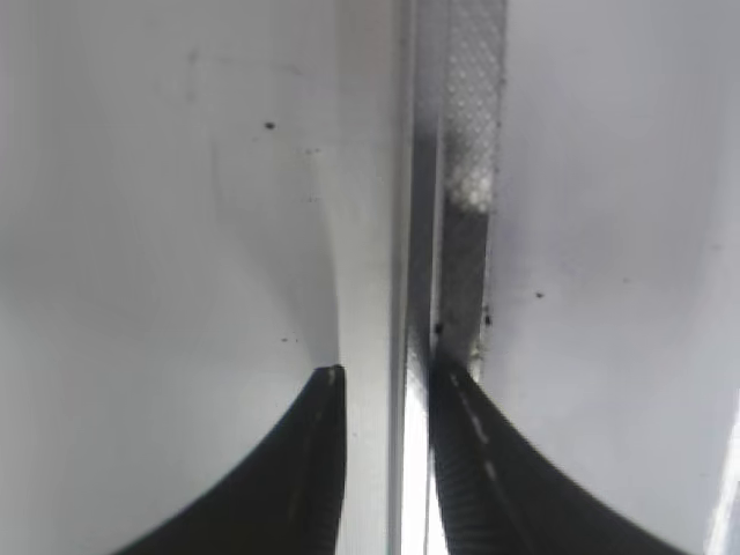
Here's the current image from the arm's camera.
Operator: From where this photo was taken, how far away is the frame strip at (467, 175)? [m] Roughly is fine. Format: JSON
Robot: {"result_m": 0.12}
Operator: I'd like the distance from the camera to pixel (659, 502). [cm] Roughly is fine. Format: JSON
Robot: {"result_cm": 15}
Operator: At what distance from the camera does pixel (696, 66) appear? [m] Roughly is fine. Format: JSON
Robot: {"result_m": 0.11}
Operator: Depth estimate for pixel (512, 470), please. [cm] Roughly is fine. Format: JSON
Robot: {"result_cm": 8}
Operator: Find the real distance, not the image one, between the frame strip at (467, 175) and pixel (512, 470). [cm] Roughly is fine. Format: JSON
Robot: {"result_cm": 6}
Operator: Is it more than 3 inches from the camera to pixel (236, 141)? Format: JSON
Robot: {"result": true}
